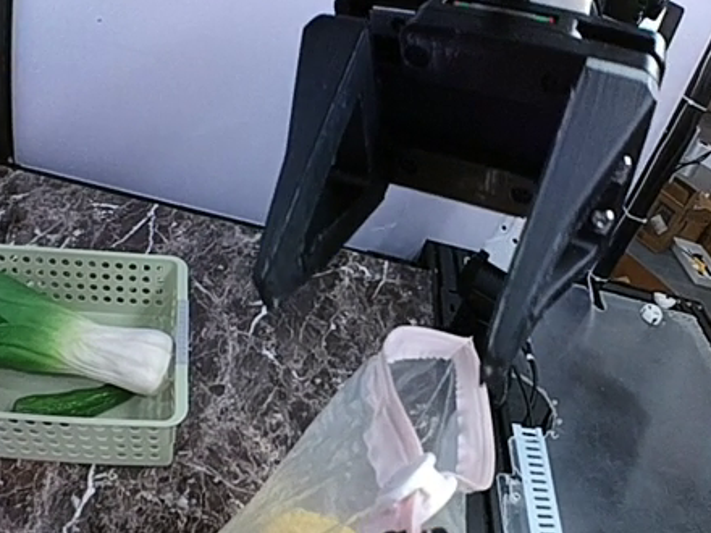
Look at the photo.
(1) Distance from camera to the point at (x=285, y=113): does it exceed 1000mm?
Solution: no
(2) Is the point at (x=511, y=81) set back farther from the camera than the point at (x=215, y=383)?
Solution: no
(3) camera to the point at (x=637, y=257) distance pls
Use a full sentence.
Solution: Measured from the camera, the point at (x=637, y=257) is 2691mm away.
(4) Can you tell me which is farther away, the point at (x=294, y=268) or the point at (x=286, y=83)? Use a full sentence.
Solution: Of the point at (x=294, y=268) and the point at (x=286, y=83), the one sitting further away is the point at (x=286, y=83).
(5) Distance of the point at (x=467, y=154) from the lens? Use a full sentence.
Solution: From the lens, the point at (x=467, y=154) is about 173mm away.
